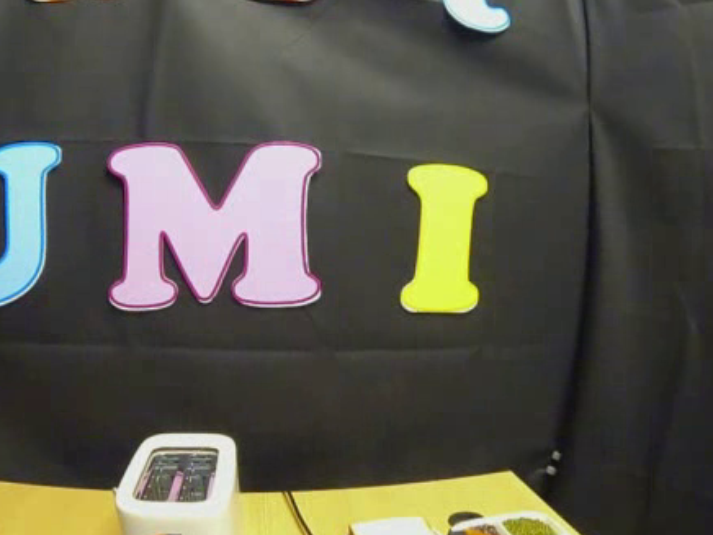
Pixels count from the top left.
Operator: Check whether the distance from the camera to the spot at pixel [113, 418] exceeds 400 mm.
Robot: yes
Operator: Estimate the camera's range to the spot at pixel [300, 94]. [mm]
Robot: 915 mm
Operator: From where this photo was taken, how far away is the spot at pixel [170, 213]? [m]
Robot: 0.85 m
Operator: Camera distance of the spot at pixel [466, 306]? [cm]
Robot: 101 cm
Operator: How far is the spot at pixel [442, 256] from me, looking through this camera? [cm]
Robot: 99 cm
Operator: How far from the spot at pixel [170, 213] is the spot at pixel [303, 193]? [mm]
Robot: 233 mm
